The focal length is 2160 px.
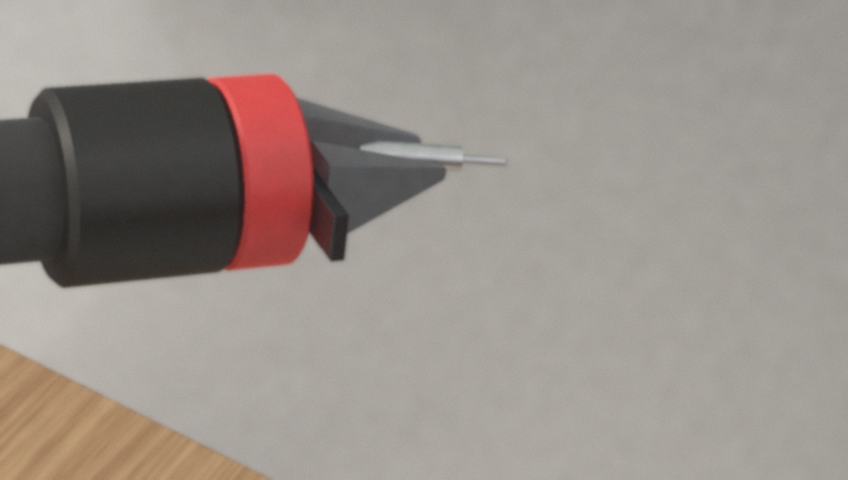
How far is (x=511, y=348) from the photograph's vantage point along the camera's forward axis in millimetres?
2472

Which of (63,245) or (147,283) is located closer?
(63,245)

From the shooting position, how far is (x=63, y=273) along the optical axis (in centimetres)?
77.1

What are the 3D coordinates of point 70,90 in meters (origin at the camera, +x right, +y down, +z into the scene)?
(-0.126, -0.053, 0.773)

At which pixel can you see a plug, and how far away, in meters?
[434,154], 0.836 meters

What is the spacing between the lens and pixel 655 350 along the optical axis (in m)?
2.465

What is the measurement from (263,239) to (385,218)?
1837mm

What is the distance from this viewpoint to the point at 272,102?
2.585ft

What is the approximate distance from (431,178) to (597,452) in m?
1.570

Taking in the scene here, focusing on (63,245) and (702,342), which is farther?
(702,342)

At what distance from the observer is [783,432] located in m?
2.376

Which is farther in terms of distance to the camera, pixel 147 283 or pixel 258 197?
pixel 147 283

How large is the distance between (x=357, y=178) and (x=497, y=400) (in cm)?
163.6

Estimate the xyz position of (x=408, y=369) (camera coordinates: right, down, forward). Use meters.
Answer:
(-0.018, 0.147, 2.454)

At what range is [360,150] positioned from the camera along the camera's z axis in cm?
81.1

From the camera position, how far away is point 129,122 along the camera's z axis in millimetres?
764

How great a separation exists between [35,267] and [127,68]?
14.43 inches

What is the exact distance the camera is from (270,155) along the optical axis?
0.778 meters
